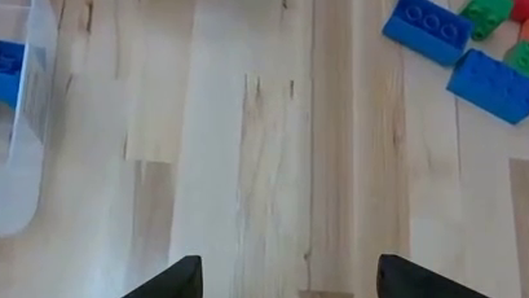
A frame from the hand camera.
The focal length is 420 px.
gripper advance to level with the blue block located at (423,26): 268 millimetres
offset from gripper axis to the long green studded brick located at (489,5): 182 millimetres right, 91 millimetres up
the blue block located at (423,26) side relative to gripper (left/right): right
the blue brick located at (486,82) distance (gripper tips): 304 millimetres
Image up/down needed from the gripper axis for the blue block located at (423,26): up
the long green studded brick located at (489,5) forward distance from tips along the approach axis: 274 millimetres
